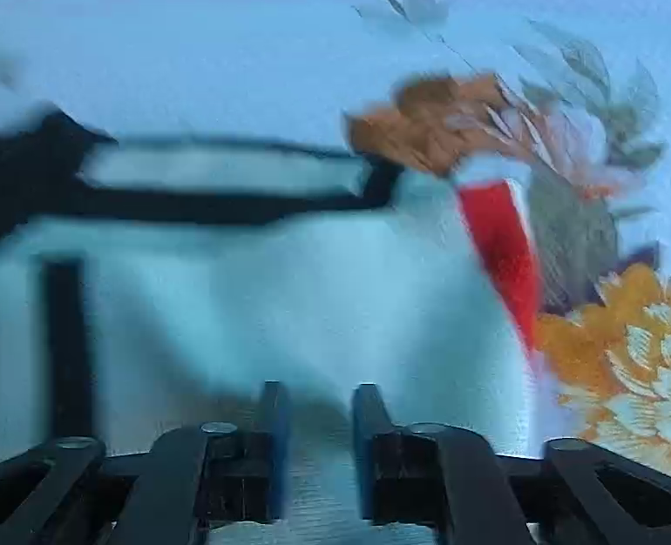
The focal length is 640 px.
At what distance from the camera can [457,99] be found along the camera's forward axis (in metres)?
0.291

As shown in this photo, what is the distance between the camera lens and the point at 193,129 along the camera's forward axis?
278mm

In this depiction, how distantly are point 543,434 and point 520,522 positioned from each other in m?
0.118

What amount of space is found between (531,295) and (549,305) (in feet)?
0.056

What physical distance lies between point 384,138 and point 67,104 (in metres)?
0.158

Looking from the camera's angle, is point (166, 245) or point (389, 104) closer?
point (166, 245)

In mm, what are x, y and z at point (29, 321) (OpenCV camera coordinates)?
(-99, 17, 193)

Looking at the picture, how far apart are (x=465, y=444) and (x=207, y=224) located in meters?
0.164

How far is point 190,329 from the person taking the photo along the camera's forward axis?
0.189m

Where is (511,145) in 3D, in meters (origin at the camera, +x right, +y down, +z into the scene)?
(0.076, -0.054, 0.267)

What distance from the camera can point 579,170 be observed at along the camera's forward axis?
257 mm

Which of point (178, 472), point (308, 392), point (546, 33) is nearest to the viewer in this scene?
point (178, 472)

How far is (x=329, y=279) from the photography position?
0.202m

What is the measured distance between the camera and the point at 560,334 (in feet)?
0.663

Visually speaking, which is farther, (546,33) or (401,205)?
(546,33)

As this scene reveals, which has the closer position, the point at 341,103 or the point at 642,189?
the point at 642,189

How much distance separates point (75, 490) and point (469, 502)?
0.161 feet

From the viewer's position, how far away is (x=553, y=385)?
0.189 metres

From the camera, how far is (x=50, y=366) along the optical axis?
0.602ft

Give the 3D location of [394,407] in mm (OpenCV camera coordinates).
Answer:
(16, 37, 173)

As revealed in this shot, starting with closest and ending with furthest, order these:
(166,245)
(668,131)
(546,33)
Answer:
(166,245), (668,131), (546,33)

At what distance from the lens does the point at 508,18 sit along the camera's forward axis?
34.7cm

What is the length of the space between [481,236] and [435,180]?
0.148 feet
